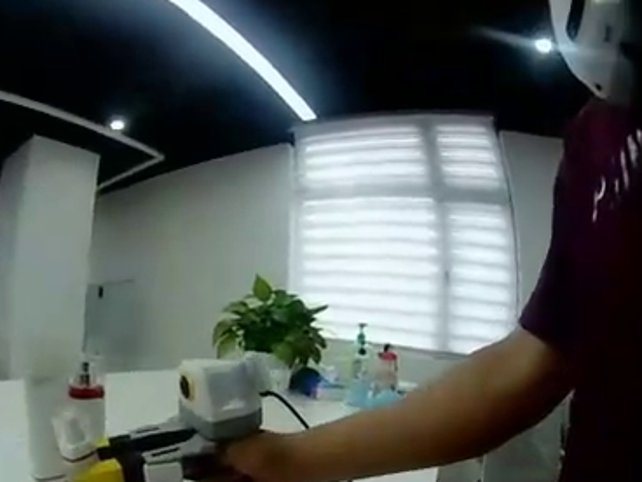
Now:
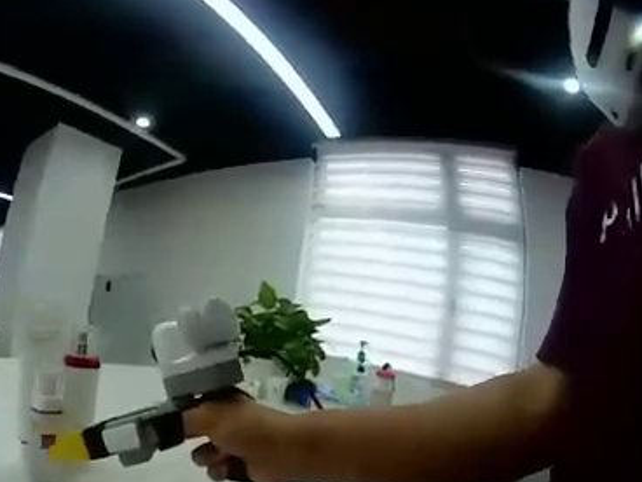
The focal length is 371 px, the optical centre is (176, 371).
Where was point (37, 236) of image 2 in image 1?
[24, 251]
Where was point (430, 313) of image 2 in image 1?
[424, 286]
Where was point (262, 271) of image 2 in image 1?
[251, 261]
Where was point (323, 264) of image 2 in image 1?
[312, 248]
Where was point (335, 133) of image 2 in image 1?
[312, 116]
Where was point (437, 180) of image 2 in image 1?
[418, 152]
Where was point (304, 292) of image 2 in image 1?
[296, 278]
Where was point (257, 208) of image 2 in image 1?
[241, 199]
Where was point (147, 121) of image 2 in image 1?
[121, 123]
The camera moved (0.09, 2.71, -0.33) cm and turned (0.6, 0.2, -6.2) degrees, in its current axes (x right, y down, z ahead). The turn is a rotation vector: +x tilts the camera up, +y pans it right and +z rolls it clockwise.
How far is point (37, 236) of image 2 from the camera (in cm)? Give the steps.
Match in image 1: (24, 251)
Lens distortion: too large to triangulate
Estimated depth ≈ 261.1 cm
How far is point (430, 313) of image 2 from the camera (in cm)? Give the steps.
Match in image 1: (424, 286)
Lens distortion: too large to triangulate
Estimated depth ≈ 199.9 cm
